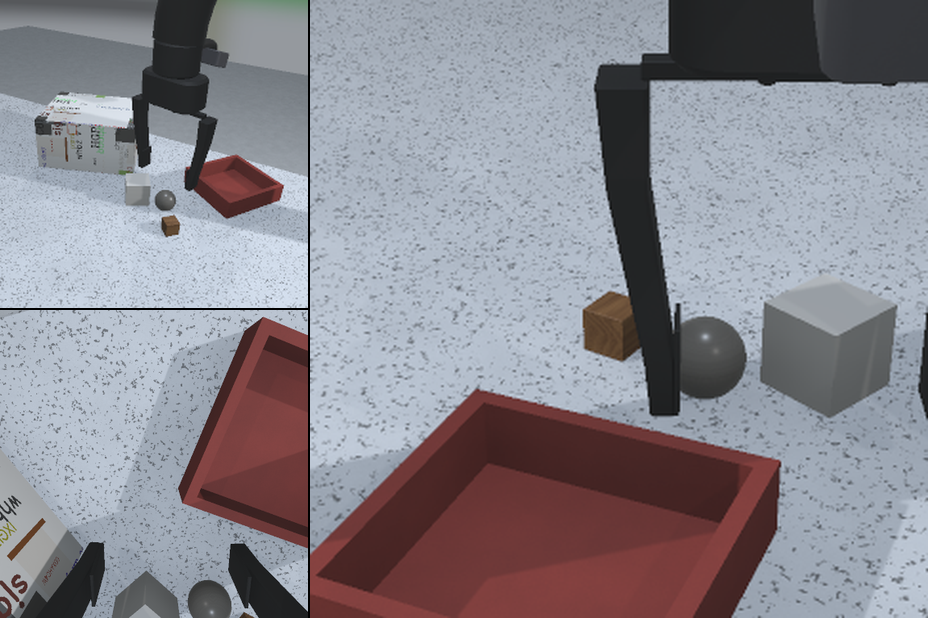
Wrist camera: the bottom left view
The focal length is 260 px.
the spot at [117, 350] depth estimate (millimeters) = 165
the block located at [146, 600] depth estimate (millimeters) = 172
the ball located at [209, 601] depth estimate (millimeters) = 178
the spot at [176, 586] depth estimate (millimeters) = 205
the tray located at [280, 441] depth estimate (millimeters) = 176
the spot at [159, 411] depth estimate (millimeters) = 174
